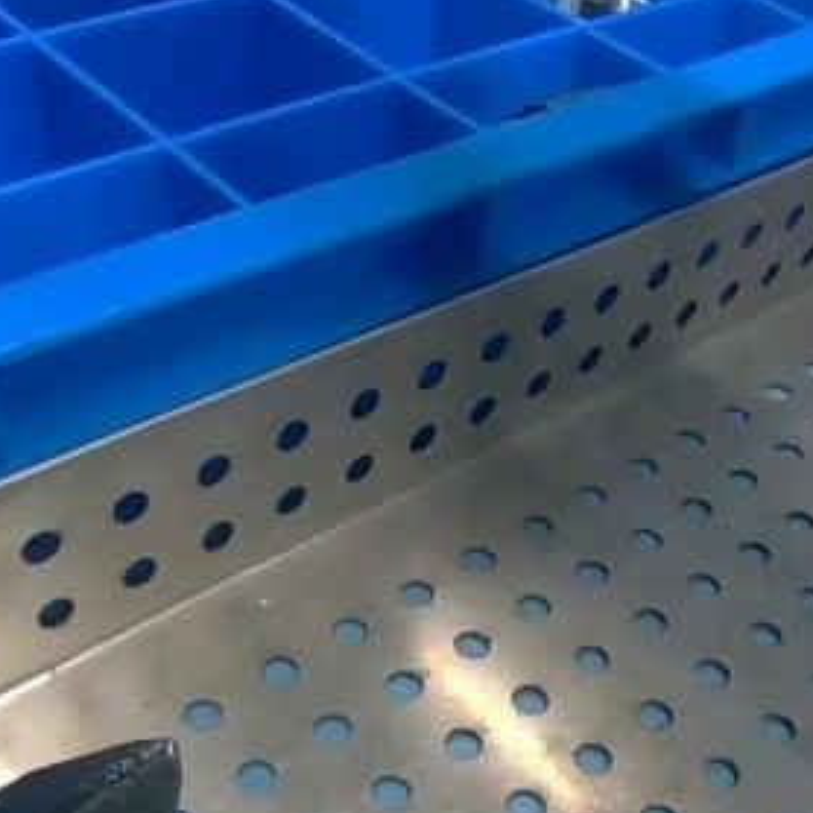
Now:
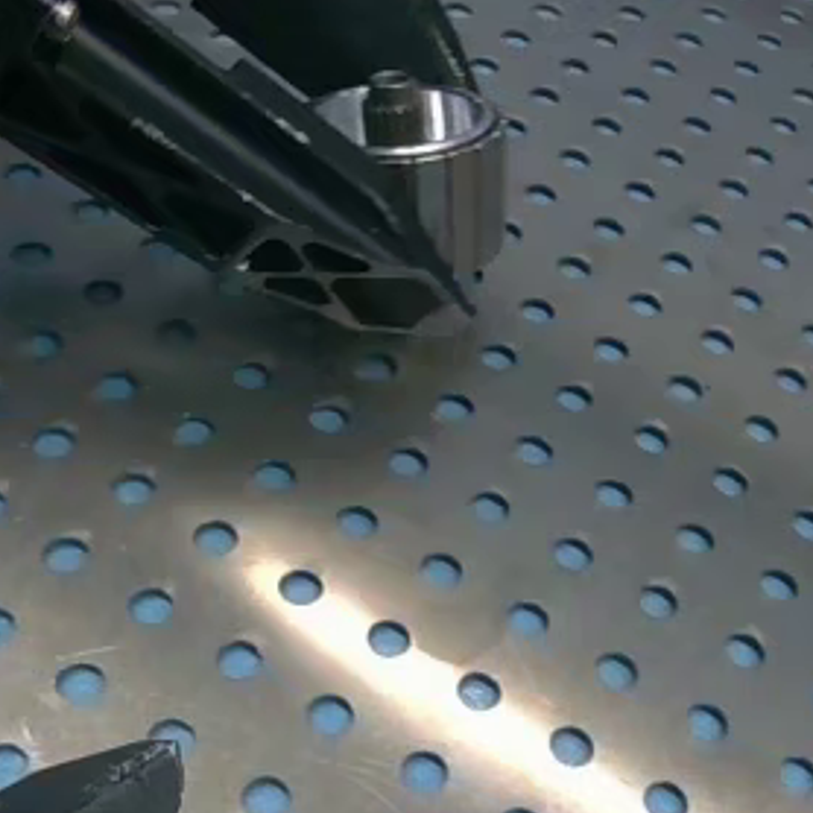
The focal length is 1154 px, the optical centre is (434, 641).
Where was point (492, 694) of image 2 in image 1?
out of view
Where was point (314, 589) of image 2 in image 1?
out of view
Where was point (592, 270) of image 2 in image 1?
out of view
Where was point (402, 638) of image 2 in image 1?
out of view
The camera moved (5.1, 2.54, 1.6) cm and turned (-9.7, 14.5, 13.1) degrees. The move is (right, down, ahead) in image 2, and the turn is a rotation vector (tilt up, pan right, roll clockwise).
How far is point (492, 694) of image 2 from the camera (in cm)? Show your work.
In image 1: out of view, so can't triangulate
Estimated depth: about 17.3 cm
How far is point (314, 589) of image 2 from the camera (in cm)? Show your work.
In image 1: out of view, so can't triangulate
Estimated depth: about 17.7 cm
